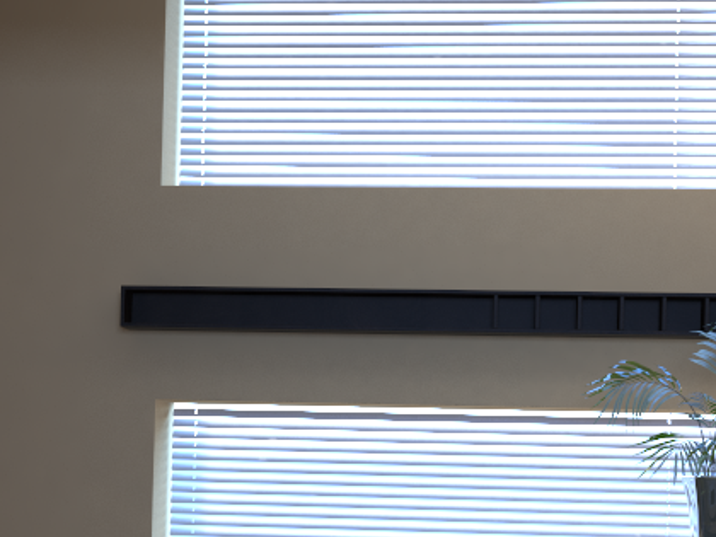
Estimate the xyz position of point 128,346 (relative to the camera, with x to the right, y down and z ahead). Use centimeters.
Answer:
(-122, 42, 805)

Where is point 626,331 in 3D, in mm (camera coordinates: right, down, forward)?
(1350, 320, 7625)

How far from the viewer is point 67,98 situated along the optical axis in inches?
325

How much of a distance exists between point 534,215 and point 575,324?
0.61 meters

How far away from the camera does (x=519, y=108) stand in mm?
8395

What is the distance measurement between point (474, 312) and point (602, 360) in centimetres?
70

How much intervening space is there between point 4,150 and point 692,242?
145 inches

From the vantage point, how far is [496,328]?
25.2 ft

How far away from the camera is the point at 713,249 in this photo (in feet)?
25.7

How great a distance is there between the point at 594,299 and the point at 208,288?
6.52ft

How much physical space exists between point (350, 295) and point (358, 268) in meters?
0.16

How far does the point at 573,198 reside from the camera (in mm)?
7945

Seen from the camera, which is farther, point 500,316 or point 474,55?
point 474,55

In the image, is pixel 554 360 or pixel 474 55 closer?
pixel 554 360

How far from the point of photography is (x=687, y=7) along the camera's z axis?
8.40 metres

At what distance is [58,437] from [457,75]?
2.92 m

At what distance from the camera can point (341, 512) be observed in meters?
8.20

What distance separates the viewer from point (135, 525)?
7922mm

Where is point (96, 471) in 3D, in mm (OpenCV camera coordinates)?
(-1396, 1079, 7979)

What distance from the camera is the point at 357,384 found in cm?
792
